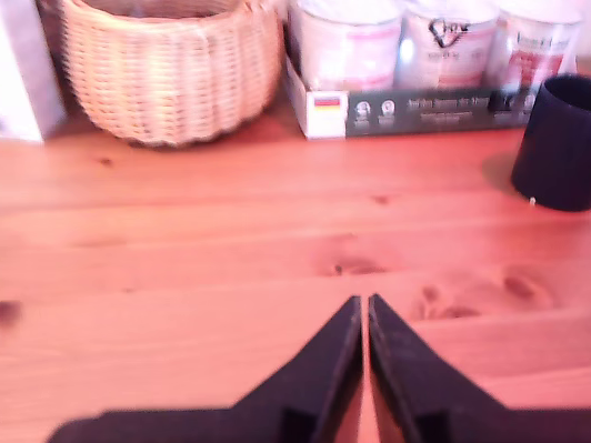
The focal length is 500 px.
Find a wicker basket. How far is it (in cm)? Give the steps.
Pixel: (176, 76)
Edge pixels: (63, 37), (281, 37)
Apparent size = 281 - 63 = 218 px
True size ≈ 19.2 cm
Distance from the camera = focal length * true size / apparent size = 500 * 19.2 / 218 = 44.0 cm
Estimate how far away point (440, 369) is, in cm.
9.1
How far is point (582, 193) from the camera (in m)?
0.44
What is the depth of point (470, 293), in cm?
36.5
